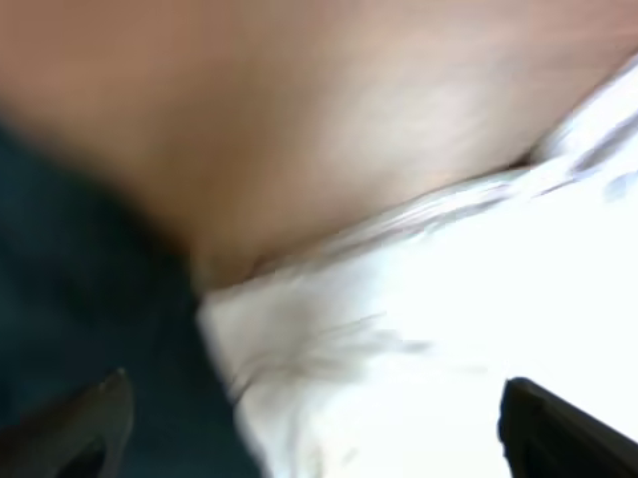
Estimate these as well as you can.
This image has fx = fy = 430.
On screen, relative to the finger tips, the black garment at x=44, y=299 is higher.
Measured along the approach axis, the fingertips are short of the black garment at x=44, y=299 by 12.8 cm.
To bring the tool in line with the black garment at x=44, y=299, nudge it left.
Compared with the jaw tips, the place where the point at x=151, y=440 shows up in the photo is lower.
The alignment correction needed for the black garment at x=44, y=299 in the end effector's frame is 15.2 cm to the left and 6.2 cm down.
